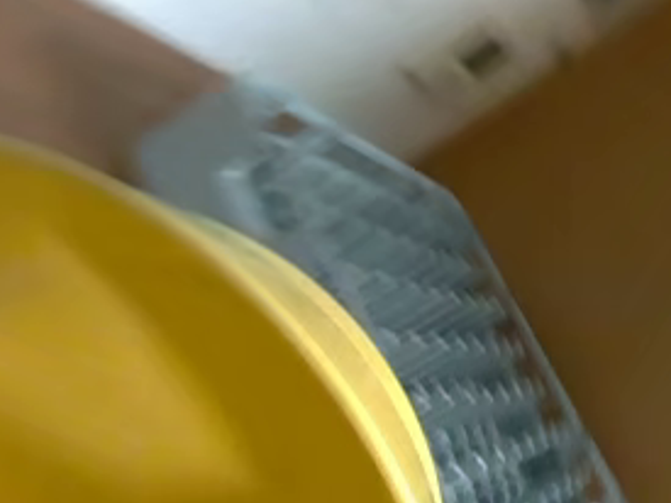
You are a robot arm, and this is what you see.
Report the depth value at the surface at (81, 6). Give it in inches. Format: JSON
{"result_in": 27.1}
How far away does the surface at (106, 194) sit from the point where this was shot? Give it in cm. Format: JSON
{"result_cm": 11.2}
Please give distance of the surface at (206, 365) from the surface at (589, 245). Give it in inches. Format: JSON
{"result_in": 39.4}
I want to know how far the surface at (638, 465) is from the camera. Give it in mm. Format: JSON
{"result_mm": 967}
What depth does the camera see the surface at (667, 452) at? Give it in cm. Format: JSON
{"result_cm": 95.2}
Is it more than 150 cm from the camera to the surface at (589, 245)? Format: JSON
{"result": false}
